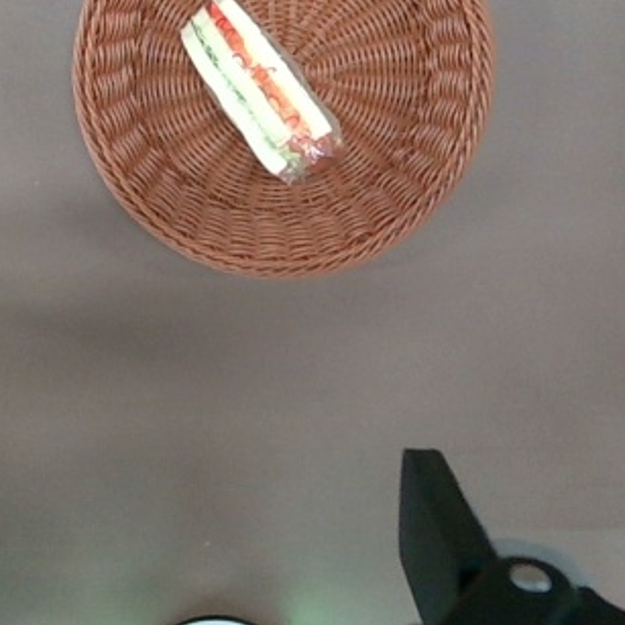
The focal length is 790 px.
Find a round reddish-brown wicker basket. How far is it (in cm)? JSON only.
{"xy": [147, 137], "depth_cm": 60.5}
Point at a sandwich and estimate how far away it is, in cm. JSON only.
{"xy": [259, 86], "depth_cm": 51.5}
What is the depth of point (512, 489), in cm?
69.1
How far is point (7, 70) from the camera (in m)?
0.61
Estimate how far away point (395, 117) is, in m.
0.60
